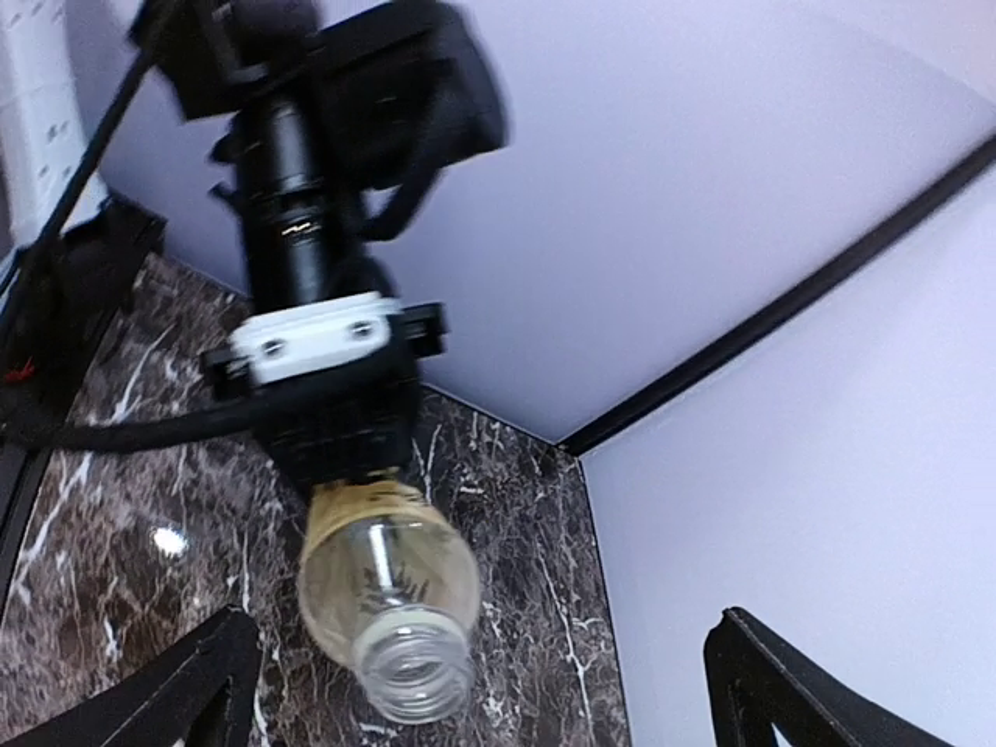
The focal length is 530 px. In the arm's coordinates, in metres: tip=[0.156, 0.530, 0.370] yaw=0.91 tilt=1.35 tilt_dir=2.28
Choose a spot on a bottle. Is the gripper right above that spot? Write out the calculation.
Bottle: at (389, 582)
Going straight down, the gripper lands at: (374, 678)
Error right in the picture ≈ 0.002 m
Error up in the picture ≈ 0.028 m
Picture right, in the arm's axes = (cos(yaw), sin(yaw)) = (cos(0.91), sin(0.91)) = (0.614, 0.790)
Picture up, in the arm's axes = (-sin(yaw), cos(yaw)) = (-0.790, 0.614)
Move = error right * picture right + error up * picture up = 0.002 * (0.614, 0.790) + 0.028 * (-0.790, 0.614) = (-0.021, 0.019) m
Goal = tip + move = (0.156, 0.530) + (-0.021, 0.019) = (0.135, 0.549) m
Length of the move = sqrt((-0.021)^2 + 0.019^2) = 0.028 m
Lined up (within 0.02 m)? 0.028 >= 0.02, so no
